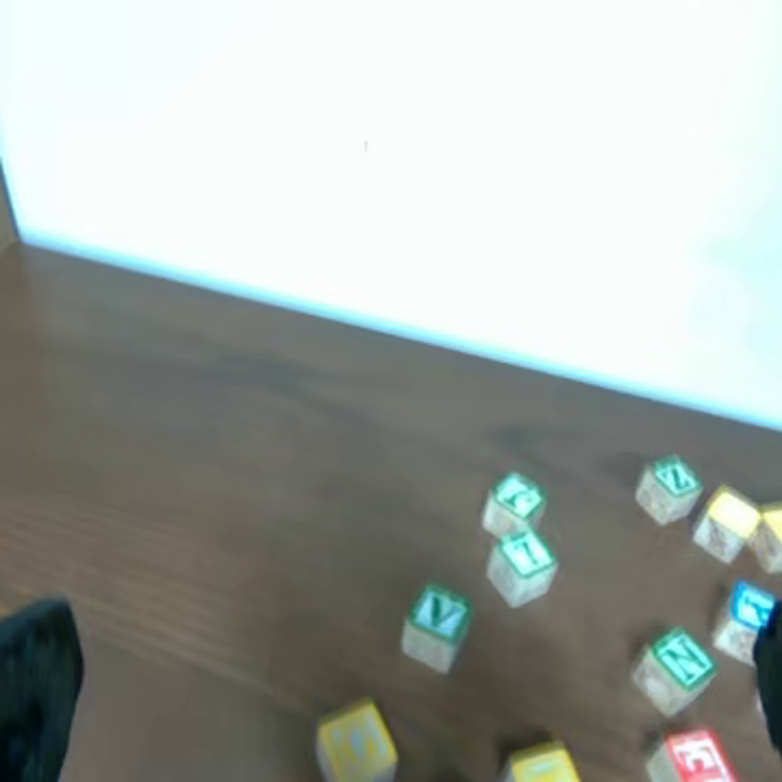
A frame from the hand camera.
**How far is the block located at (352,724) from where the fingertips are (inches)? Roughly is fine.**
11 inches

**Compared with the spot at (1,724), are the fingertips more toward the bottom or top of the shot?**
top

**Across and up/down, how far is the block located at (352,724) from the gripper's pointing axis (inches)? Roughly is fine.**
left 1 inch and down 9 inches

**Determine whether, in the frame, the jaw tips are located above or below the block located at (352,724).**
above

